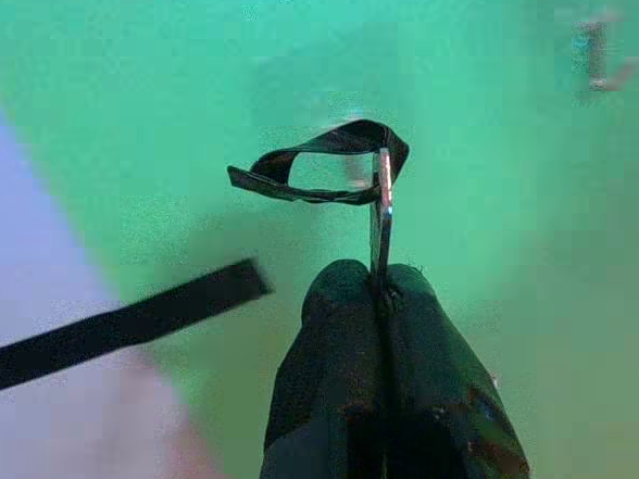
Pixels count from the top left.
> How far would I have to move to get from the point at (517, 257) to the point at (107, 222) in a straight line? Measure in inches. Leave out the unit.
5.7
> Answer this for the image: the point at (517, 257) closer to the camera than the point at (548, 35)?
No
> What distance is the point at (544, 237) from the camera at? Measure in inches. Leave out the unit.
6.6
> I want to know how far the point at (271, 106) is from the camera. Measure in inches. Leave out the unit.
5.1
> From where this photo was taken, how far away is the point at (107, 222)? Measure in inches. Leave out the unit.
5.3
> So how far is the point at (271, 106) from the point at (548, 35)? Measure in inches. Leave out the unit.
3.5
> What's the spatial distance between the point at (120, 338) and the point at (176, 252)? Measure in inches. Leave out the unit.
1.5
